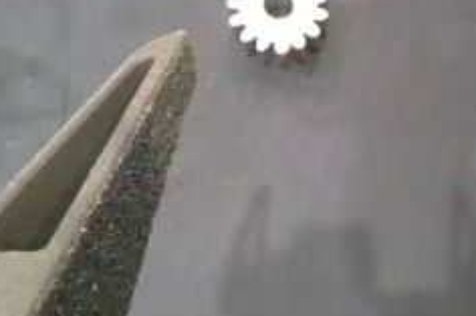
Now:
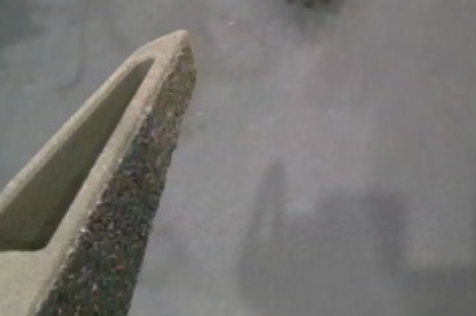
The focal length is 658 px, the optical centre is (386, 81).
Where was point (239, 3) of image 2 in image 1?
[218, 64]
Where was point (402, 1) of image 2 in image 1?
[374, 63]
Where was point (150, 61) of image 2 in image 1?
on the gripper
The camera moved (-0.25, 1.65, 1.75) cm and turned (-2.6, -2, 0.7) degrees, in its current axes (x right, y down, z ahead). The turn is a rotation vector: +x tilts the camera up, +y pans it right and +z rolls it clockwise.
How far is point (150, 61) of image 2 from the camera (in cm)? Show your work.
Same point in image 1: it moves with the camera, so can't triangulate
Depth ≈ 11.4 cm
